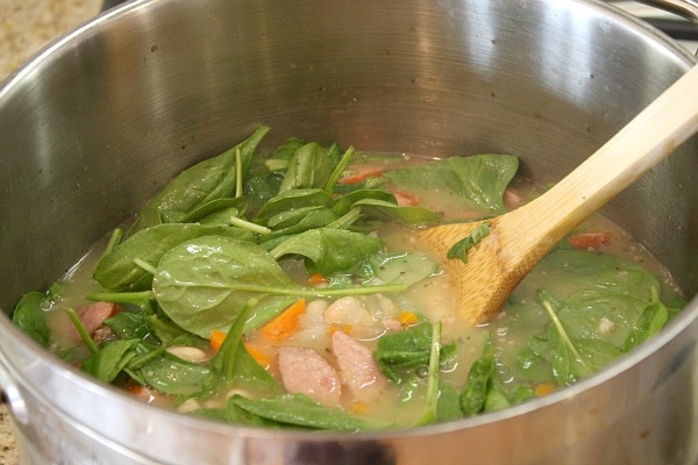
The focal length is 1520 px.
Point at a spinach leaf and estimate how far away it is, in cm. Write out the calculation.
Location: (227, 283)
Endpoints: (152, 283), (404, 287)
Size in the image = sqrt((404 - 152)^2 + (287 - 283)^2) = 252 px
Actual size ≈ 9.3 cm
Depth = focal length * actual size / size in the image = 1520 * 9.3 / 252 = 56.1 cm
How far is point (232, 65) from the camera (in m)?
0.631
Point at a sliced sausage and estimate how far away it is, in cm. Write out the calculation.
Location: (357, 367)
Endpoints: (336, 331), (375, 396)
Size in the image = sqrt((375 - 336)^2 + (396 - 331)^2) = 76 px
Actual size ≈ 2.7 cm
Depth = focal length * actual size / size in the image = 1520 * 2.7 / 76 = 54.0 cm
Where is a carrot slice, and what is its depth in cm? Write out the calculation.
Location: (284, 322)
Endpoints: (266, 337), (304, 303)
Size in the image = sqrt((304 - 266)^2 + (337 - 303)^2) = 51 px
Actual size ≈ 1.9 cm
Depth = focal length * actual size / size in the image = 1520 * 1.9 / 51 = 56.6 cm
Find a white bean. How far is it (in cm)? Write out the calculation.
Location: (348, 313)
Endpoints: (325, 310), (370, 315)
Size in the image = sqrt((370 - 325)^2 + (315 - 310)^2) = 45 px
Actual size ≈ 1.7 cm
Depth = focal length * actual size / size in the image = 1520 * 1.7 / 45 = 57.4 cm
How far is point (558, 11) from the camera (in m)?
0.593
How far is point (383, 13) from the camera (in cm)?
62.9
